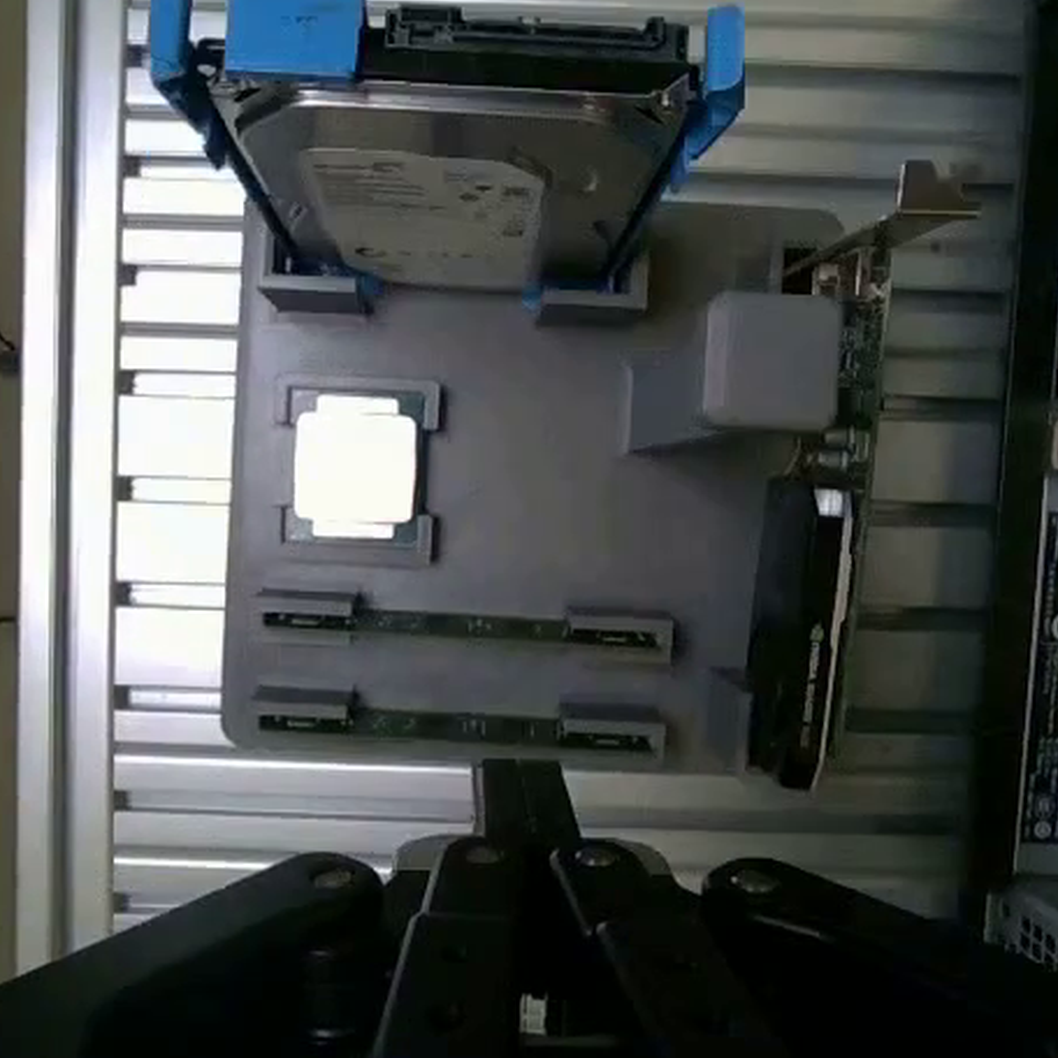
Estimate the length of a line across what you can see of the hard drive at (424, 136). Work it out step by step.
Physical size ≈ 11.1 cm
Edge pixels: (192, 121), (697, 154)
Apparent size = √((697 - 192)² + (154 - 121)²) = 506 px
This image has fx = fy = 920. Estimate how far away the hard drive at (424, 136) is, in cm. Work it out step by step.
Distance = focal length · physical size / apparent size = 920 · 11.1 / 506 = 20.2 cm
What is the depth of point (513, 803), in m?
0.134
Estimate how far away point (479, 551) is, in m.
0.331
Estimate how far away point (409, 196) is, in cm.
23.3
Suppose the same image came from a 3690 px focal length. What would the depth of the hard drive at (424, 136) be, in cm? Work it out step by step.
Distance = focal length · physical size / apparent size = 3690 · 11.1 / 506 = 80.9 cm
